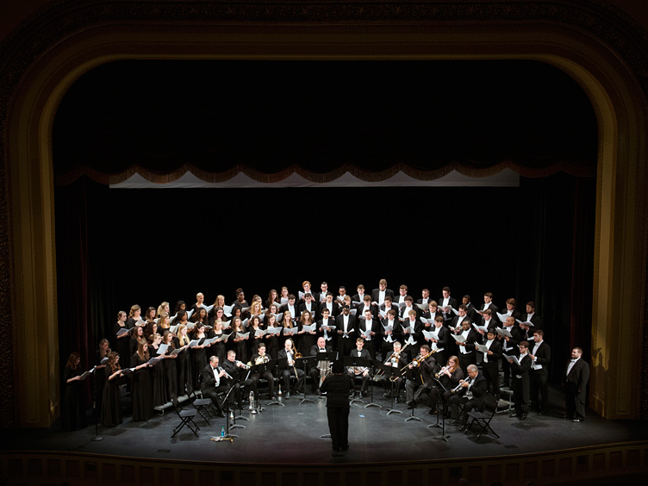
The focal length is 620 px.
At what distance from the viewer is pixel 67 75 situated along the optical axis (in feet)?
32.2

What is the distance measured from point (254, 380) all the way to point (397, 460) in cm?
311

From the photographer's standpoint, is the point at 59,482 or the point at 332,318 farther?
the point at 332,318

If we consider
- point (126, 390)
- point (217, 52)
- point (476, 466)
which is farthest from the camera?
point (126, 390)

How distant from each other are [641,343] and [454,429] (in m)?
3.29

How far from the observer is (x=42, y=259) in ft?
32.0

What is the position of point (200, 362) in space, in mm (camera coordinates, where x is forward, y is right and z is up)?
(11124, -2217, -2141)

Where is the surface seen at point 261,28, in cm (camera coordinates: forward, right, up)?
(955, -96, 331)

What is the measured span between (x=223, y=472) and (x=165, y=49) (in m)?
6.34

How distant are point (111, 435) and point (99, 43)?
19.8 ft

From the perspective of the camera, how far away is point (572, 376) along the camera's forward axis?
9.85m

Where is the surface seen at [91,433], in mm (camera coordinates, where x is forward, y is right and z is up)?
(9485, -3547, -2903)

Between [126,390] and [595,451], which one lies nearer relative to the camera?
[595,451]

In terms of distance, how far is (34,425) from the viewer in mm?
9634

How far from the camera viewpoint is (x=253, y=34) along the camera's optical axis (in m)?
9.59

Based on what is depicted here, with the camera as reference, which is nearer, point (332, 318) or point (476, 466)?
point (476, 466)

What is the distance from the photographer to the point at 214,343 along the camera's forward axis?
11177 mm

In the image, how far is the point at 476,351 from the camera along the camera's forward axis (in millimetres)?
11184

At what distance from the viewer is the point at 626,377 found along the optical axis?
988 centimetres

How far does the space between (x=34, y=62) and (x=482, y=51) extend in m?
6.92

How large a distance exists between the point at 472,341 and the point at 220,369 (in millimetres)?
4471

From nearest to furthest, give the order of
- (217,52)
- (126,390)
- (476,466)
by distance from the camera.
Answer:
(476,466)
(217,52)
(126,390)

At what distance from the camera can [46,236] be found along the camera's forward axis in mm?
9819
